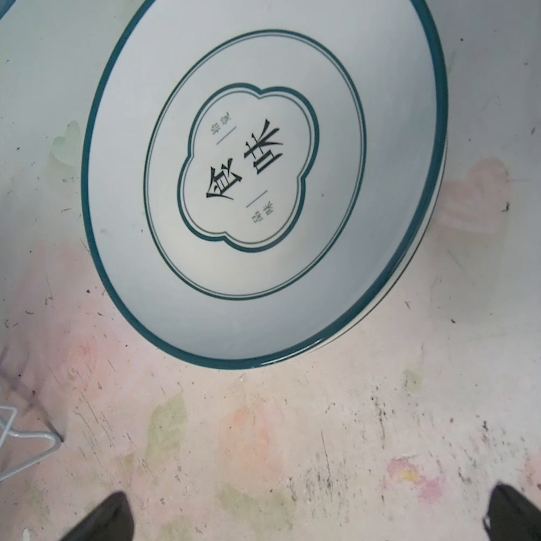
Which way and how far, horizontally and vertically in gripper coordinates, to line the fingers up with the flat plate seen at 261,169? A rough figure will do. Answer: The alignment correction needed for the flat plate seen at 261,169 in the tool frame is 2 centimetres left and 6 centimetres up.
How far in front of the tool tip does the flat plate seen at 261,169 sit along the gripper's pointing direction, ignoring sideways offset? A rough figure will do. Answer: Looks like 14 centimetres.
